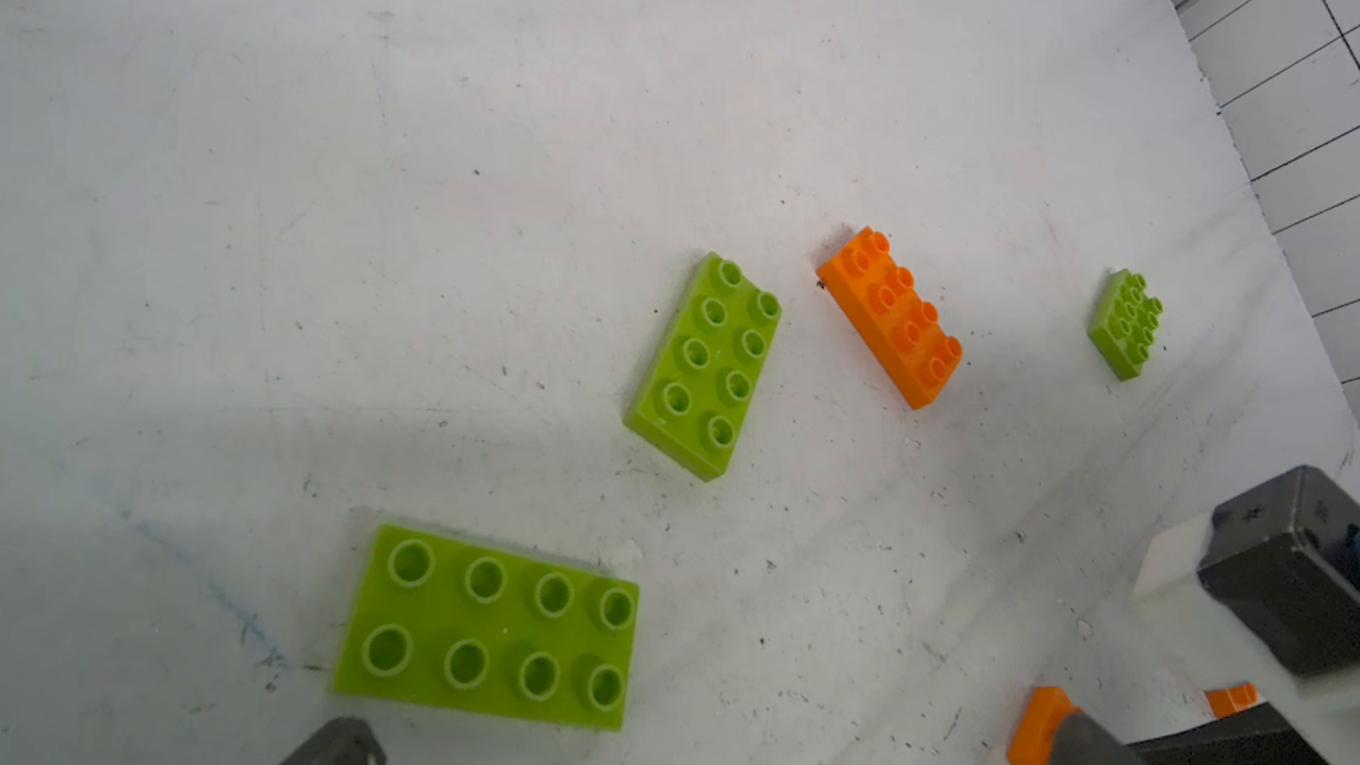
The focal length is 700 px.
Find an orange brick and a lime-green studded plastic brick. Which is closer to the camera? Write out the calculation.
Orange brick: pixel (871, 284), depth ≈ 26.6 cm
Lime-green studded plastic brick: pixel (495, 632), depth ≈ 15.3 cm
Compare the depths: 15.3 < 26.6
Closer to the camera: lime-green studded plastic brick
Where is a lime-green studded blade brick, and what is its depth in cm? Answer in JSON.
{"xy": [1128, 314], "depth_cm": 37.1}
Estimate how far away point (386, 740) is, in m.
0.143
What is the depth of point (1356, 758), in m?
0.155
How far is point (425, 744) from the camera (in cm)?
14.6
